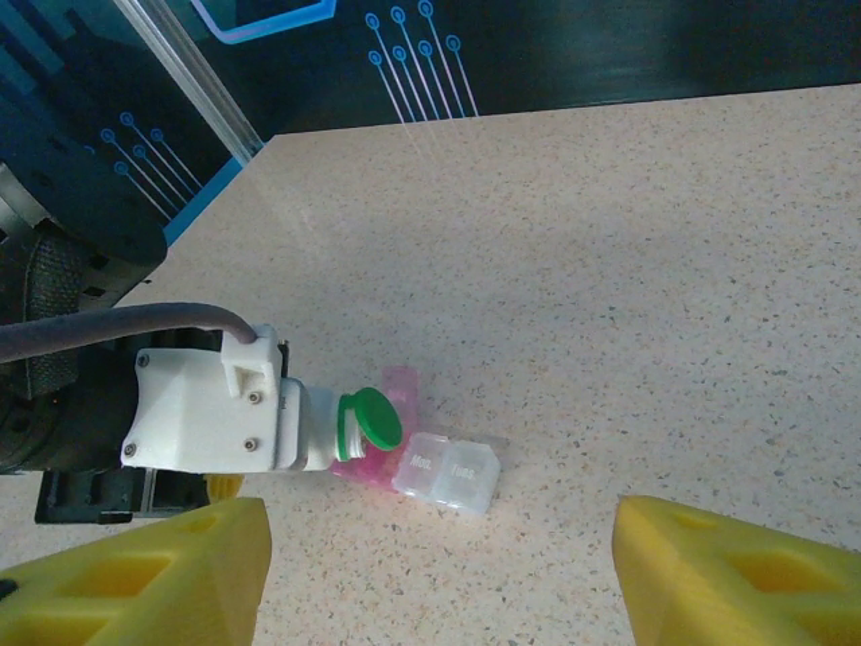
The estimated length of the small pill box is 2.4 inches.
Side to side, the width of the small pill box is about 1.5 inches.
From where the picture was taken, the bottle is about 10.3 inches away.
